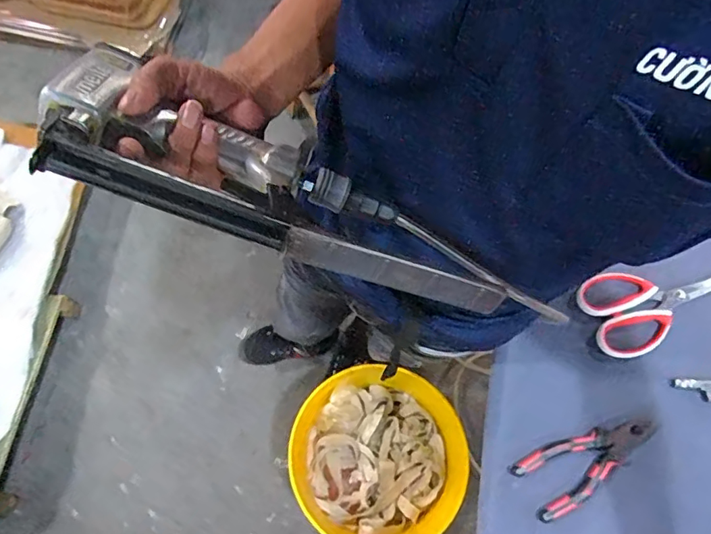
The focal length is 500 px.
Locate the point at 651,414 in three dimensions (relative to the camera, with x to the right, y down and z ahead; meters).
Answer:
(0.328, 0.165, 0.571)

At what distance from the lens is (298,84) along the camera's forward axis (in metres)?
0.41

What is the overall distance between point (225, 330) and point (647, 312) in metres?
1.01

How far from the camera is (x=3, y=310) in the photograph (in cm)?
118.3

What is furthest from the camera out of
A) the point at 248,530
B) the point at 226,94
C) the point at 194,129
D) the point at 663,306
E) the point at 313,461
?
the point at 248,530

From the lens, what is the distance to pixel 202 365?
129.2 cm

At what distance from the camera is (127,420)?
1208mm

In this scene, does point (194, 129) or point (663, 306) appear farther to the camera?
point (663, 306)

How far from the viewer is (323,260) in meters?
0.34

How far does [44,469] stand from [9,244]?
22.15 inches

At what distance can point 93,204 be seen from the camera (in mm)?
1381

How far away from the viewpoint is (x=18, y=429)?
1.14 meters

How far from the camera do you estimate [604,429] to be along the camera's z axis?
55.9 cm

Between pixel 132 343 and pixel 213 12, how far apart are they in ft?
3.71

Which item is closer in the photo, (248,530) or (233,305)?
(248,530)

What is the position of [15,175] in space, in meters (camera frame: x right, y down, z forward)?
(-0.903, -0.243, 1.300)

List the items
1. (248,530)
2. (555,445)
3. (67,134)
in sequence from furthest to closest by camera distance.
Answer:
(248,530) → (555,445) → (67,134)

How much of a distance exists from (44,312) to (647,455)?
128.2 centimetres

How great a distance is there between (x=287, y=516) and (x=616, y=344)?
883mm

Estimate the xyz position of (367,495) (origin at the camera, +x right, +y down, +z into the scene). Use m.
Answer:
(0.023, 0.448, 0.981)

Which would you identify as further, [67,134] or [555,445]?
[555,445]

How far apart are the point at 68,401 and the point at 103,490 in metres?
0.26

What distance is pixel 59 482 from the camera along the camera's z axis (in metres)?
1.22
